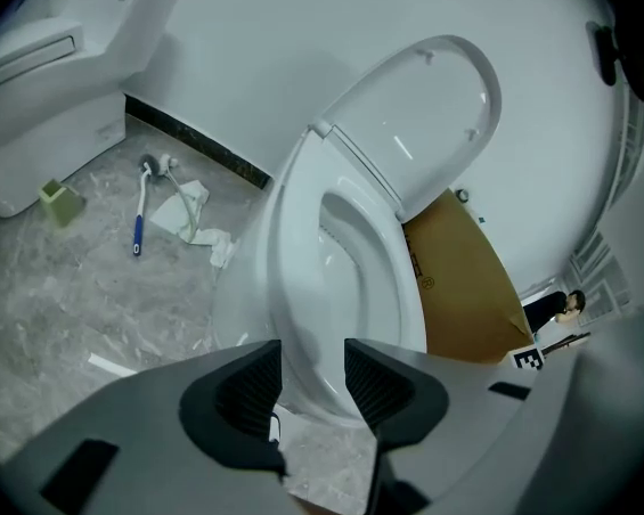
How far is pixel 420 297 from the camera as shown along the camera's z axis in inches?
16.50

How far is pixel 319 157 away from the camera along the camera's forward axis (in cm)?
31.0

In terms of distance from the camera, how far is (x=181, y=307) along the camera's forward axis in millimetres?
407

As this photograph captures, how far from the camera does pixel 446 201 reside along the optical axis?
1.515 ft

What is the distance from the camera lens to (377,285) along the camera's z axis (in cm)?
41.1

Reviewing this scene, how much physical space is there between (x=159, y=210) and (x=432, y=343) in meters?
0.89

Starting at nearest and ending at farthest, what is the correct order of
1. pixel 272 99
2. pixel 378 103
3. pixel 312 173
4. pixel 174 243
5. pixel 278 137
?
pixel 312 173 < pixel 378 103 < pixel 174 243 < pixel 272 99 < pixel 278 137

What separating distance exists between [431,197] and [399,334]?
15.99 inches

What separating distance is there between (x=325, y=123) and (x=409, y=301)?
0.45m

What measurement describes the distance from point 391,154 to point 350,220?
232 millimetres

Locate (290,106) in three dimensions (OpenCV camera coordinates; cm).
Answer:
(-11.8, -59.2, 53.6)

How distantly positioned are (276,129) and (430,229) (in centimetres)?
70.4

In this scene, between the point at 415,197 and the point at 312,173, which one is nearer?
the point at 312,173

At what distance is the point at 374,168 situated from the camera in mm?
437

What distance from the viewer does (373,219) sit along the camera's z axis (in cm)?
39.3

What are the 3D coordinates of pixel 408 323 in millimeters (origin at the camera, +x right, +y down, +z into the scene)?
(177, 133, 318)

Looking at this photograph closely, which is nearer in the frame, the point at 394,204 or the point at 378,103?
the point at 378,103

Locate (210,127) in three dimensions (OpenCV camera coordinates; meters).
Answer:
(-0.482, -0.575, 0.557)

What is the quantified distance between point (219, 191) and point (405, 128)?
72.0cm

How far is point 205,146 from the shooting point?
62.2 cm

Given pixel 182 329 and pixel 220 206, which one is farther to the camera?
pixel 220 206

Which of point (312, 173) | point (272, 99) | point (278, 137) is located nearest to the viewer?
point (312, 173)

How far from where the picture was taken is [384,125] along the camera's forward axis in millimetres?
372
